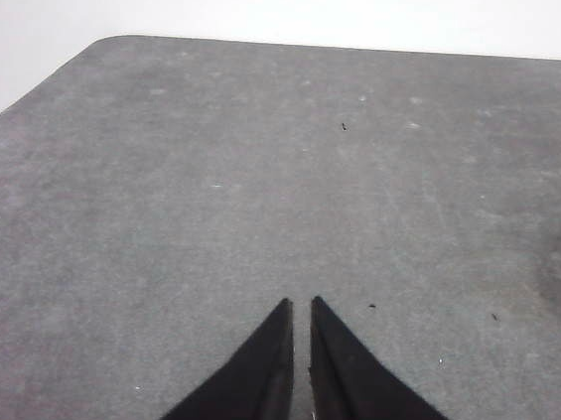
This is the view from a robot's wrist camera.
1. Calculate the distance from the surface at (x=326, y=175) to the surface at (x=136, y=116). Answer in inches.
Roughly 8.4 inches.
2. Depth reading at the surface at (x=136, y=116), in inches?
Roughly 18.6 inches.
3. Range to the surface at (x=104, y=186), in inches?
Roughly 14.5 inches.
